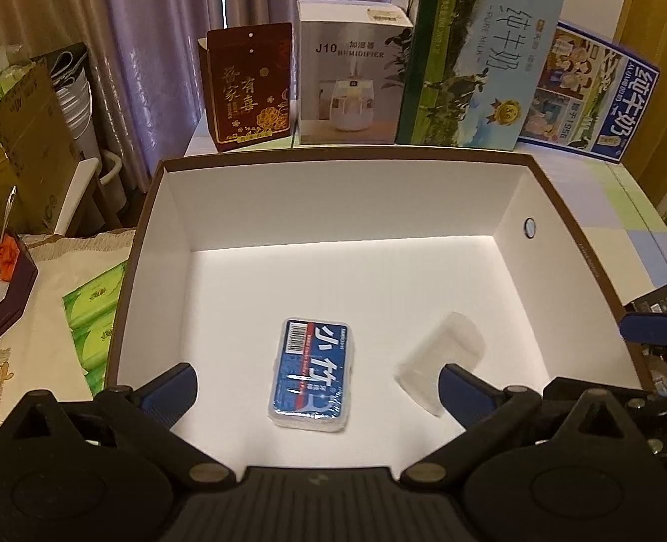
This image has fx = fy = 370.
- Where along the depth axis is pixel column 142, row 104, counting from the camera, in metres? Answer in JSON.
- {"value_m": 1.24}
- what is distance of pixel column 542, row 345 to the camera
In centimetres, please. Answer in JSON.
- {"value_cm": 32}
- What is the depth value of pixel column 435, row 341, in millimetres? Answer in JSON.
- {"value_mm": 321}
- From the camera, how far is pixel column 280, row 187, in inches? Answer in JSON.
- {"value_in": 12}
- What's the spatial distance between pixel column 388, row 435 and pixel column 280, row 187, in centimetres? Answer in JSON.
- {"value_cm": 22}
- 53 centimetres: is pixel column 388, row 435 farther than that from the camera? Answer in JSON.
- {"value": false}
